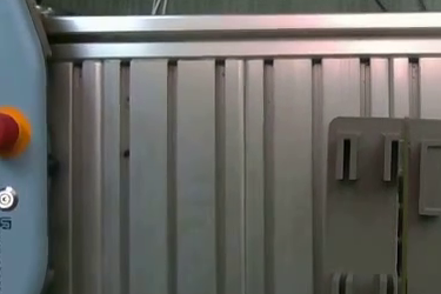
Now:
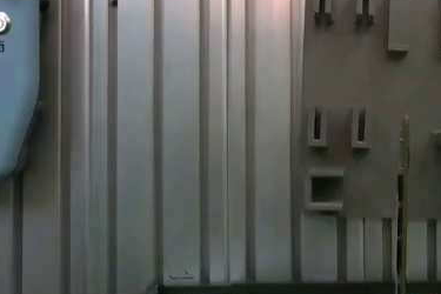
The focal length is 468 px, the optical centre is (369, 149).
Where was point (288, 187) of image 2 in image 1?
out of view
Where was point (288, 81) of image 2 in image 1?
[310, 241]
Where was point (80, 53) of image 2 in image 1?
[91, 211]
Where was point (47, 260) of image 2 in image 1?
out of view
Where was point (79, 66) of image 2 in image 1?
[90, 225]
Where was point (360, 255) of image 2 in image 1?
out of view
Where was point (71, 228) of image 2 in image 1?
out of view
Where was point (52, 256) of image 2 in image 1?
out of view
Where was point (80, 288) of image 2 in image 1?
out of view
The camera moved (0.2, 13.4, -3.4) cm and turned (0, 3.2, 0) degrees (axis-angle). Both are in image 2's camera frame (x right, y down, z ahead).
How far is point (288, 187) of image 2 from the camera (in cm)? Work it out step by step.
Same point in image 1: out of view, so can't triangulate
Estimated depth ≈ 40.7 cm
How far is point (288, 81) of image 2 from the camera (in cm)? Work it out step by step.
Same point in image 1: (310, 241)
Lens distortion: small
Corrected for the turn = (310, 241) rotated by (0, -3.2, 0) degrees = (283, 242)
Parallax in y = 242 - 81 = 161 px
Pixels from centre = 242 - 149 = 93 px
Depth = (focal length * move down - pixels from centre * move ahead) / parallax = (468 * 13.4 - 93 * (-3.4)) / 161 = (6271.2 - (-316.2)) / 161 = 6587.4 / 161 = 40.9 cm
